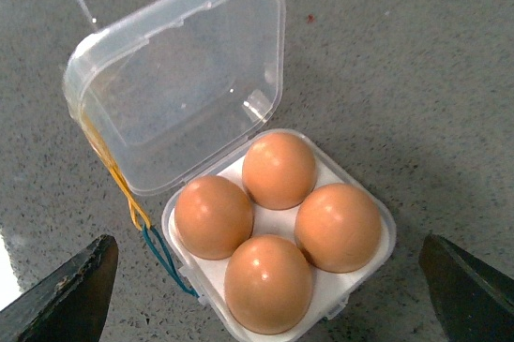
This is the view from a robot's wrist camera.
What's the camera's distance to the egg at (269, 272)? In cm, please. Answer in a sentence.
The camera is separated from the egg at (269, 272) by 16.2 cm.
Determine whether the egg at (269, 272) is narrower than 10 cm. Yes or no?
Yes
